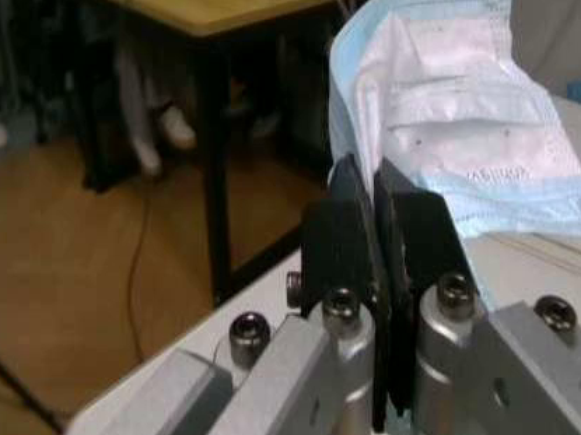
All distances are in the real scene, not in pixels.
Straight-line distance, pixel [35, 378] to pixel [59, 7]: 1.06 m.
Straight-line distance, pixel [62, 31] to pixel [109, 188]: 0.53 m.
Straight-line distance, pixel [67, 263] to pixel [37, 174]: 0.64 m.
From the viewpoint of this photo, pixel [37, 174] is 2.17 m away.
The z-distance from the camera to pixel [59, 7] is 1.78 m.
Between pixel [62, 31] and pixel [35, 378], the lens is nearest to pixel [35, 378].
The picture puts pixel [223, 272] at a depth of 1.44 m.
Pixel [109, 188] appears at a camera distance of 2.06 m.
